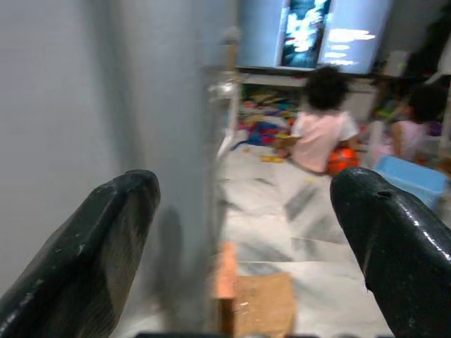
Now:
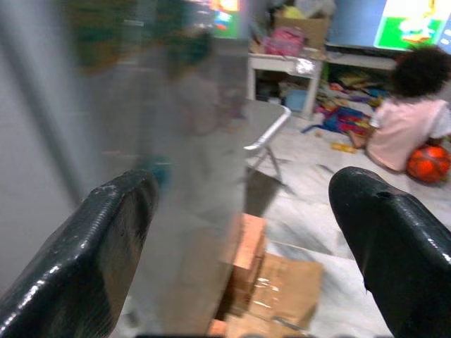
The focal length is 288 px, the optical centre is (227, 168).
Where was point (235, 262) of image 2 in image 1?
[219, 295]
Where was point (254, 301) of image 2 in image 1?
[238, 329]
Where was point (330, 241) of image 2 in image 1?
[287, 248]
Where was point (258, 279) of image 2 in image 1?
[235, 305]
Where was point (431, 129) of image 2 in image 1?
[340, 133]
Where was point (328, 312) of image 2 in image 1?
[306, 317]
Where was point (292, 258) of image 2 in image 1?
[260, 275]
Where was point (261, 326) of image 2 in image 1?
out of view
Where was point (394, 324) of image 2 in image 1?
on the gripper
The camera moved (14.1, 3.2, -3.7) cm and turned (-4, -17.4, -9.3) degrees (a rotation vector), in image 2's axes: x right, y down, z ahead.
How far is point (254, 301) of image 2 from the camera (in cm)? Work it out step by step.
In image 1: (238, 329)
Lens distortion: small
Without the rotation = (238, 329) rotated by (4, 17.4, 9.3) degrees = (301, 317)
Disparity in x = 301 - 254 = 47 px
Pixels from centre = 301 - 227 = 74 px
Depth = (focal length * move right - pixels from centre * move ahead) / disparity = (288 * 14.1 - 74 * (-3.7)) / 47 = (4060.8 - (-273.8)) / 47 = 4334.6 / 47 = 92.2 cm
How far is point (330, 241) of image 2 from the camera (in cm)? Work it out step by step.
In image 1: (287, 248)
Lens distortion: small
Without the rotation = (287, 248) rotated by (4, 17.4, 9.3) degrees = (371, 251)
Disparity in x = 371 - 330 = 41 px
Pixels from centre = 371 - 227 = 144 px
Depth = (focal length * move right - pixels from centre * move ahead) / disparity = (288 * 14.1 - 144 * (-3.7)) / 41 = (4060.8 - (-532.8)) / 41 = 4593.6 / 41 = 112.0 cm
